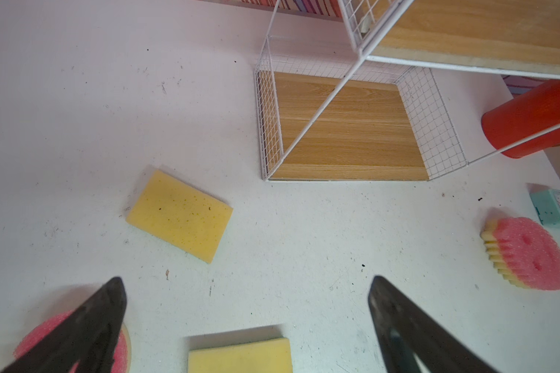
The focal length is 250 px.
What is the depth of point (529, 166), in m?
0.501
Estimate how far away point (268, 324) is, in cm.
30.2
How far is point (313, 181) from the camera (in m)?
0.388
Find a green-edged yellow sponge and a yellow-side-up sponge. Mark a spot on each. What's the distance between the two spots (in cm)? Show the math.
Green-edged yellow sponge: at (179, 216), depth ~ 31.0 cm
Yellow-side-up sponge: at (240, 357), depth ~ 26.7 cm
Gap across the image ~ 15.3 cm
Depth gap = 31.0 - 26.7 = 4.3 cm
Distance = sqrt(gap across the image**2 + depth gap**2) = sqrt(15.3**2 + 4.3**2) = 15.9 cm
